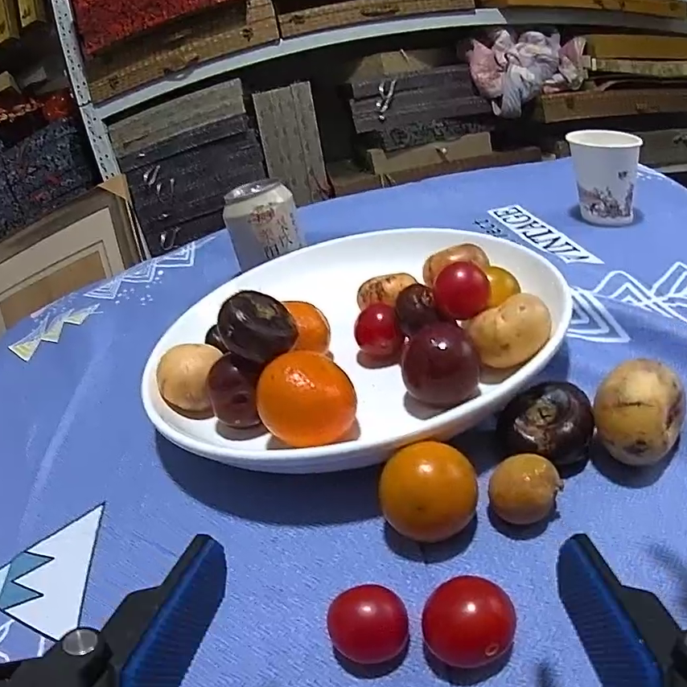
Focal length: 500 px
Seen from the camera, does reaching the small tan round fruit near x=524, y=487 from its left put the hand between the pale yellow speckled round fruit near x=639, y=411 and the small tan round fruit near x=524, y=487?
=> no
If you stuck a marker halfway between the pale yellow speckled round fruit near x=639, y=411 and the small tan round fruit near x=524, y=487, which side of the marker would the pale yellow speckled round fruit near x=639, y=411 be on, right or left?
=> right
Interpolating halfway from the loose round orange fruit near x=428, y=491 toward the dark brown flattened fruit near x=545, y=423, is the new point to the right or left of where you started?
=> right
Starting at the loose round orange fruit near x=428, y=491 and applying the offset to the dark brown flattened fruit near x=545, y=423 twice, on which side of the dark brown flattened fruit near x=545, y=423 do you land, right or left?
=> right
